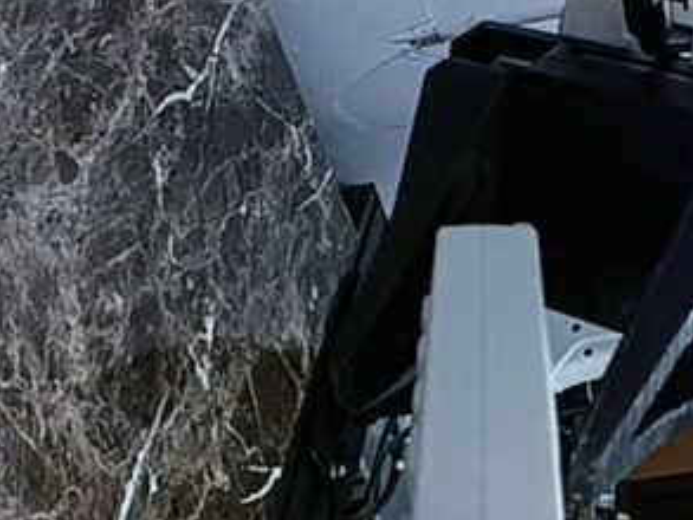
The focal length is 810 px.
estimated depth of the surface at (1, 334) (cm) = 30
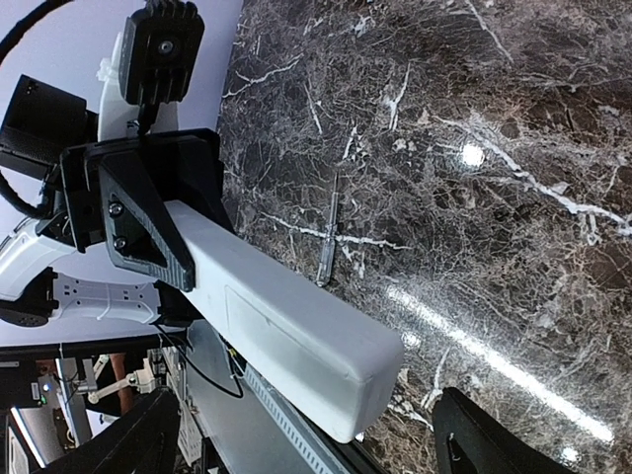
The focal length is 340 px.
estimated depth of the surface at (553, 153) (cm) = 19
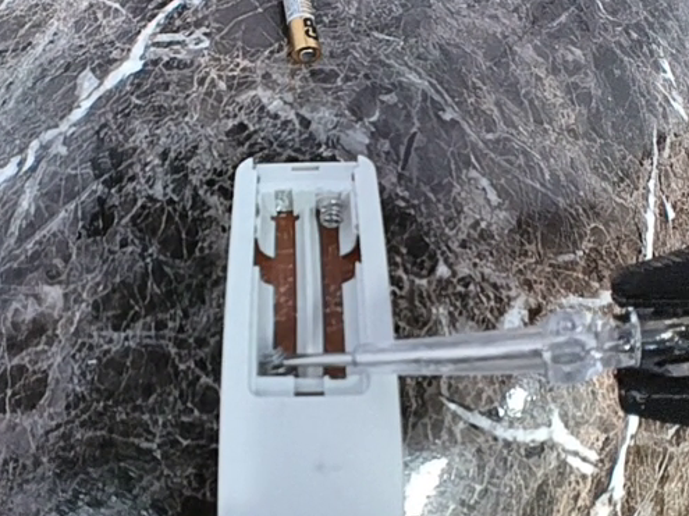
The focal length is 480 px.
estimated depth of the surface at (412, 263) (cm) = 15
